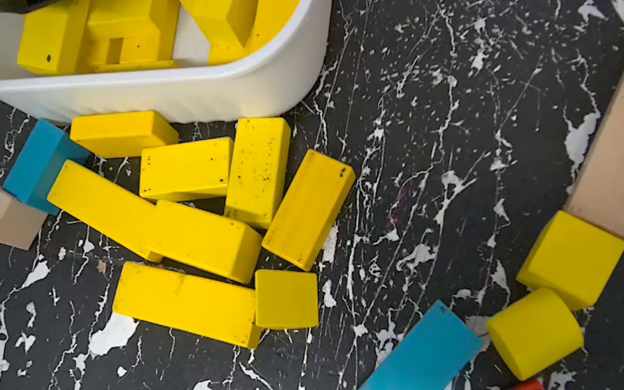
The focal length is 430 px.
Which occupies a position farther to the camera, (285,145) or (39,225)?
(39,225)

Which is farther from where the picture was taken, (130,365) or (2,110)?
(2,110)

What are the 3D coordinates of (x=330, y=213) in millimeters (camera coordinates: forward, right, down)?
(239, 10, 11)

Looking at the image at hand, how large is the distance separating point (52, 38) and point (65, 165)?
0.07 m

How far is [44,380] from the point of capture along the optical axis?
26.8cm

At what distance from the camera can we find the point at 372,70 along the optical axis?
276mm

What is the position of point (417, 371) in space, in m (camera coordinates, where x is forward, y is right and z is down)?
(0.198, 0.051, 0.081)

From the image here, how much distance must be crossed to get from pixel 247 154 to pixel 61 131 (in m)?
0.13

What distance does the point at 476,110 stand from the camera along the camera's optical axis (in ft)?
0.82

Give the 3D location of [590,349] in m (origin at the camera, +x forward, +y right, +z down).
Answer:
(0.195, 0.135, 0.070)

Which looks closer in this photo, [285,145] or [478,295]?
[478,295]

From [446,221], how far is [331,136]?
84 millimetres

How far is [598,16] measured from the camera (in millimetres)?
248

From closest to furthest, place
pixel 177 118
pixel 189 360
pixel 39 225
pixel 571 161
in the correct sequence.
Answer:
pixel 571 161
pixel 189 360
pixel 177 118
pixel 39 225

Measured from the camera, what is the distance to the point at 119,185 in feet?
0.98

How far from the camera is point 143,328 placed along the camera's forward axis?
0.26 metres

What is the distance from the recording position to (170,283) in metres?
0.25

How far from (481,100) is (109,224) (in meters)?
0.23

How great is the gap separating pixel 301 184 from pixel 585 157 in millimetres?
151

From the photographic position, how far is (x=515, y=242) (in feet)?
0.72

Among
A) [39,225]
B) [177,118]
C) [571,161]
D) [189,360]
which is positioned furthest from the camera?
[39,225]

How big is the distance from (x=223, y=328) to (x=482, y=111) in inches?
7.21

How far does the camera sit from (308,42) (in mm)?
240
